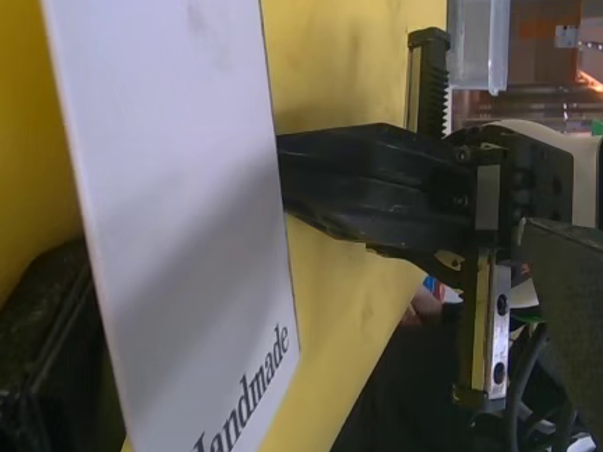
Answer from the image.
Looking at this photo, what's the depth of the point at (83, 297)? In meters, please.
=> 0.066
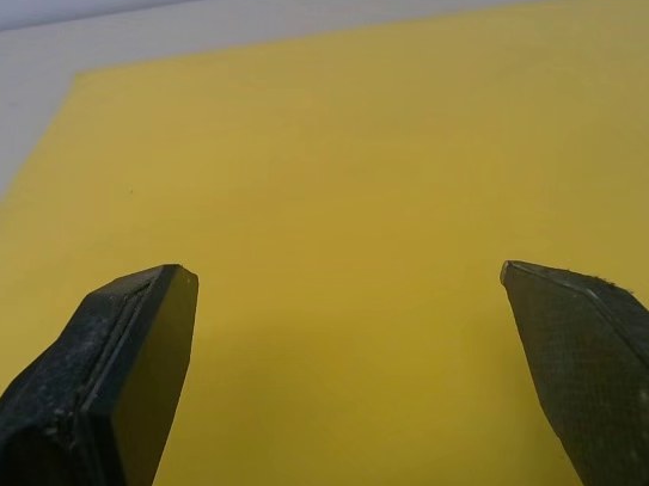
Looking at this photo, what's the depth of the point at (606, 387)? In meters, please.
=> 0.068
